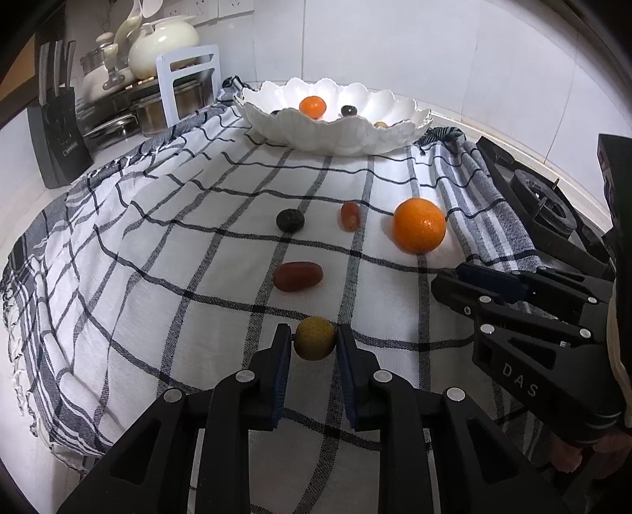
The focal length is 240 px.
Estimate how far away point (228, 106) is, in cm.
38.9
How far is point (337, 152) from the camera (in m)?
0.26
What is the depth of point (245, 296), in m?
0.15
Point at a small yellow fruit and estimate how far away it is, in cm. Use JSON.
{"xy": [315, 341], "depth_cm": 10.9}
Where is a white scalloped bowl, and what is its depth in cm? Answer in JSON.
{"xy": [350, 136], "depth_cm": 22.2}
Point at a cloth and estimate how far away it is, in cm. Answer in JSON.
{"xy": [137, 288], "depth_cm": 14.9}
